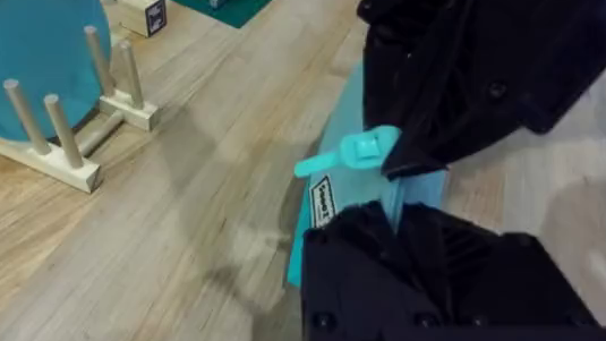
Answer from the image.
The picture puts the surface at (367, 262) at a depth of 14.6 centimeters.
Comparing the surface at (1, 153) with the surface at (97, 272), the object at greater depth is the surface at (1, 153).
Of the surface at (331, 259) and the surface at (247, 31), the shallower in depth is the surface at (331, 259).
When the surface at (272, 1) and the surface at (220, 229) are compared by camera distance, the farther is the surface at (272, 1).
